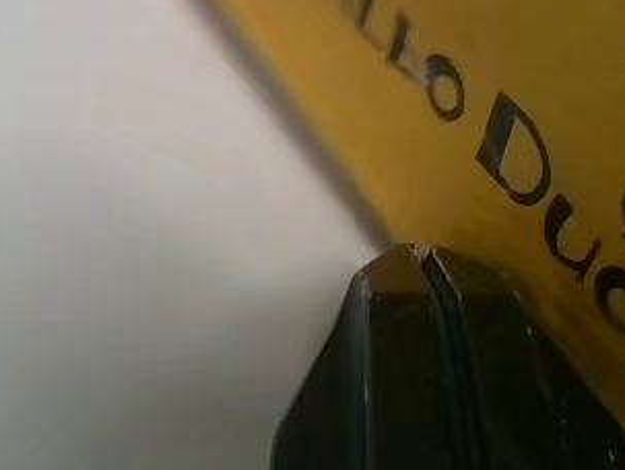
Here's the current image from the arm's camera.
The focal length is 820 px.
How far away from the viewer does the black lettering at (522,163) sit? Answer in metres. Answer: 0.078 m
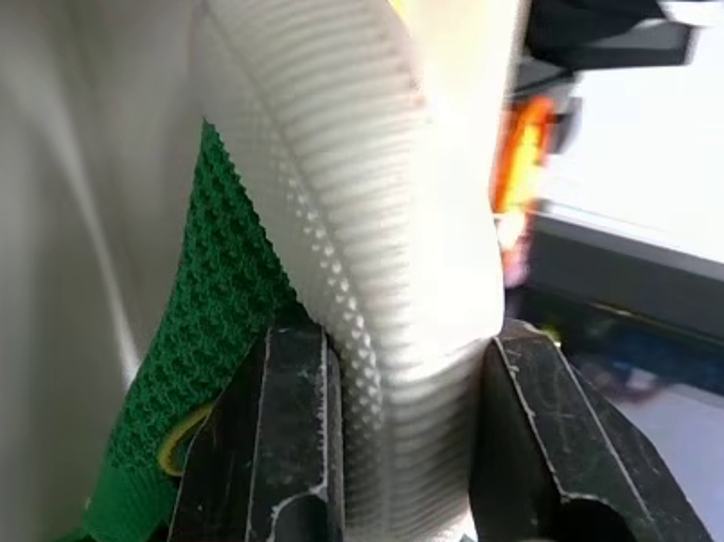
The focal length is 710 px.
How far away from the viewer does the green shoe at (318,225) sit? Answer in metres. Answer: 0.075 m
